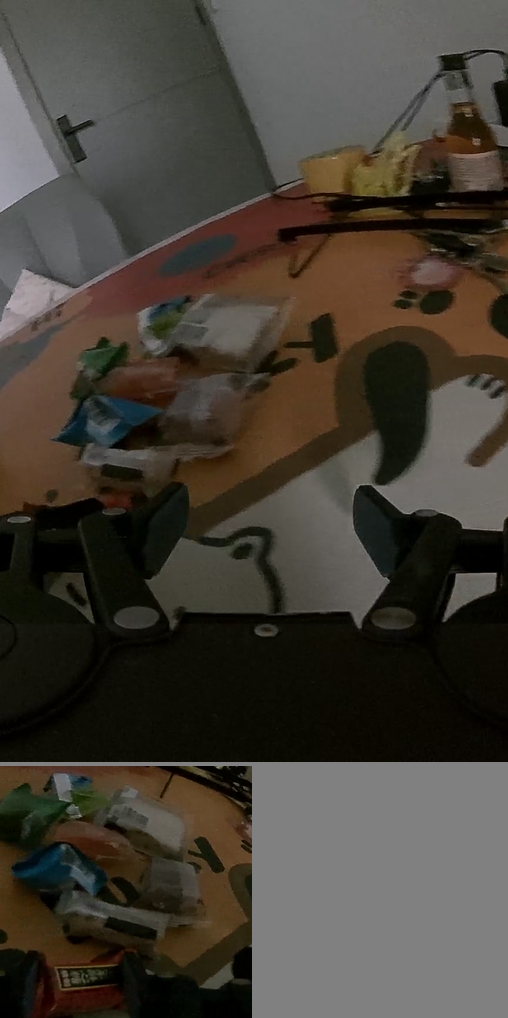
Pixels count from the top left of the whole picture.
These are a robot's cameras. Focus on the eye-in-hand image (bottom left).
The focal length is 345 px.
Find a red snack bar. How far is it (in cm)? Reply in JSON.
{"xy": [85, 987], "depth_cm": 12.9}
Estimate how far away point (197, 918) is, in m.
0.224
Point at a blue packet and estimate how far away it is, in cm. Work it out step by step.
Pixel: (58, 869)
Edges: (14, 865), (102, 870)
Apparent size = √((102 − 14)² + (870 − 865)²) = 88 px
Physical size ≈ 5.4 cm
Depth = focal length × physical size / apparent size = 345 × 5.4 / 88 = 21.2 cm
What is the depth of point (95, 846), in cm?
23.3
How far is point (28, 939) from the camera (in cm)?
19.1
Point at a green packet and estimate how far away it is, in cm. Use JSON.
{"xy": [21, 815], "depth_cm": 23.4}
